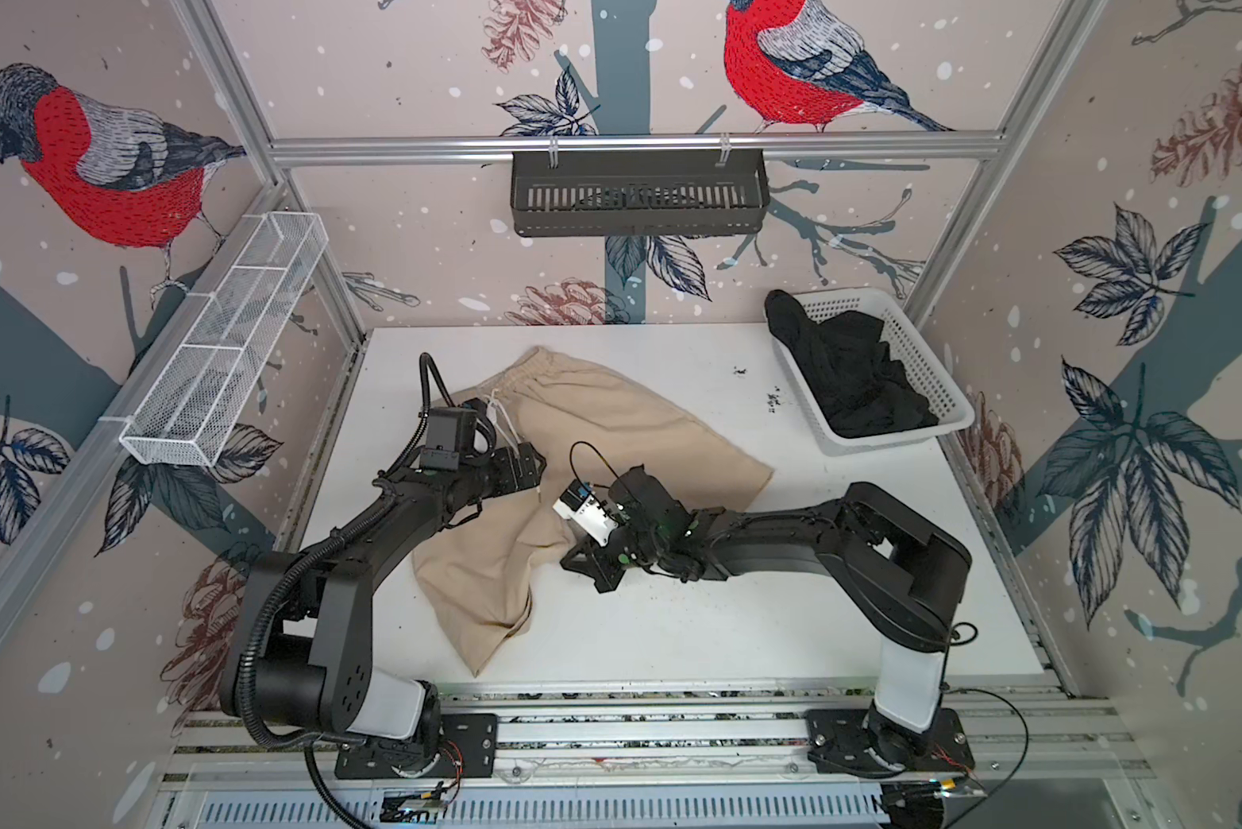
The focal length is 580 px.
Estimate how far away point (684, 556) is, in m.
0.691
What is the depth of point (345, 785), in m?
0.729
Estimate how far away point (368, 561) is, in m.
0.488
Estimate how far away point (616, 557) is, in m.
0.780
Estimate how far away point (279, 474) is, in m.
0.993
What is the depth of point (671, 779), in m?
0.728
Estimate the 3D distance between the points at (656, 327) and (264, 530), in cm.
82.5
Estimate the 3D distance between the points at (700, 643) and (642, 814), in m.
0.224
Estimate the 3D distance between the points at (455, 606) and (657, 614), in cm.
29.5
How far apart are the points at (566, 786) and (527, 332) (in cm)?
81.8
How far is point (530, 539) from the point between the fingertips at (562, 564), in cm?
6.2
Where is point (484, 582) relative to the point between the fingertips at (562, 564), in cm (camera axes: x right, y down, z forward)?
-11.9, 2.8, 0.6
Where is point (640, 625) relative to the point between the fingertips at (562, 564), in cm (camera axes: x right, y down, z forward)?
11.5, 8.3, -1.7
